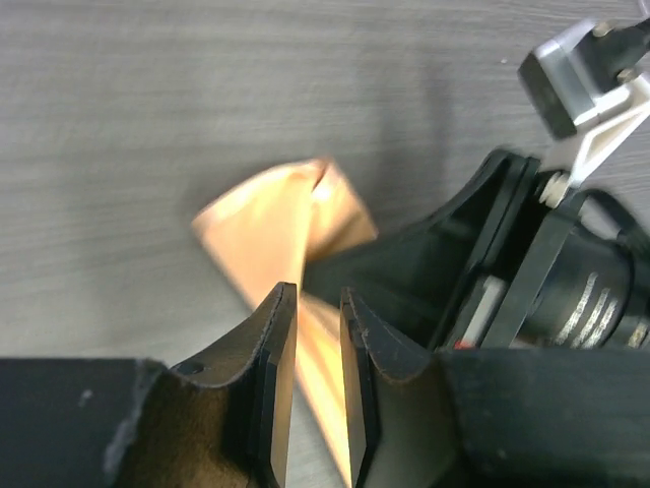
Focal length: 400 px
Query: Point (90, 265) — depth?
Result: That's 19.0 cm.
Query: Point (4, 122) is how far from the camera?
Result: I'd estimate 17.4 cm.
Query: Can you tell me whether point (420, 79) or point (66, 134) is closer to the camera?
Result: The closer one is point (66, 134).
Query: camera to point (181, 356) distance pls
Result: Looks like 20.7 cm.
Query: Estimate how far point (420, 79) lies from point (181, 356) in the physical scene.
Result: My estimate is 21.3 cm.
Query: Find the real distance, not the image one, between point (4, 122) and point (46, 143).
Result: Roughly 1.7 cm in a straight line.
